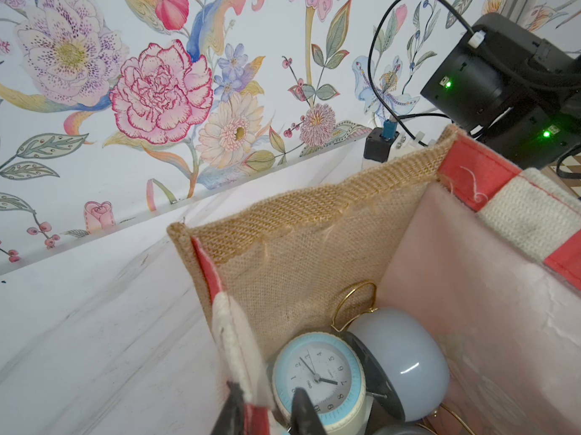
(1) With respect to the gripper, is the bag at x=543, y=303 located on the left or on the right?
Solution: Right, that's it.
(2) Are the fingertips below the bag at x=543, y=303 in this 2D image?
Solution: Yes.
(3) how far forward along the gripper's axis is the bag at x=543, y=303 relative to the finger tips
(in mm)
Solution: Roughly 59 mm ahead of the tips.
